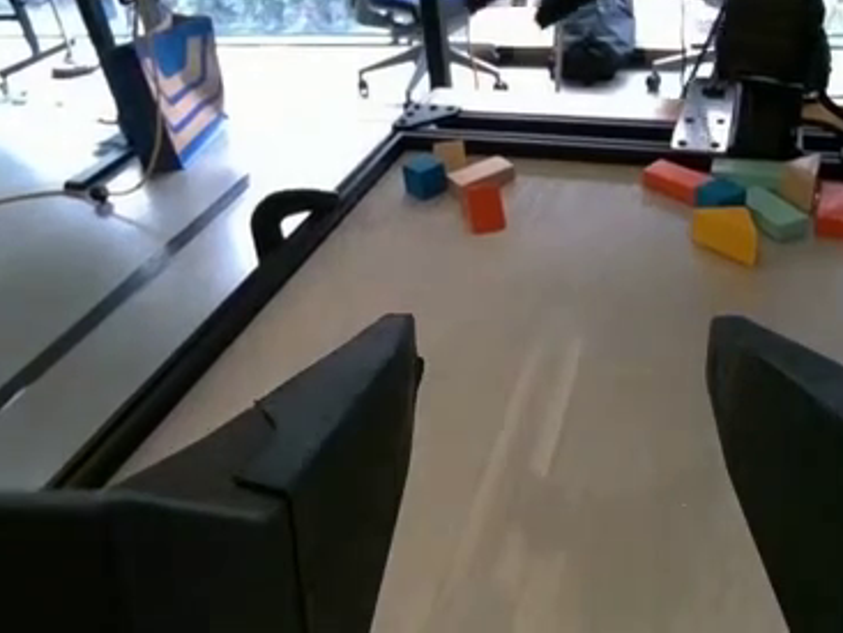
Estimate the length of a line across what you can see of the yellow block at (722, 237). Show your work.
Real size ≈ 5.0 cm
Opposite edges: (694, 237), (756, 237)
Size in the image = 756 - 694 = 62 px
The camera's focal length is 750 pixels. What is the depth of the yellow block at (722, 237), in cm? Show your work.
Distance from the camera = focal length · real size / size in the image = 750 · 5.0 / 62 = 60.5 cm
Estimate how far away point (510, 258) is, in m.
0.606
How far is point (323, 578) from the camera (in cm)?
6.8
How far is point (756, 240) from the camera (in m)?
0.565
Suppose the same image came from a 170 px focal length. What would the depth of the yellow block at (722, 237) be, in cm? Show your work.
Distance from the camera = focal length · real size / size in the image = 170 · 5.0 / 62 = 13.7 cm
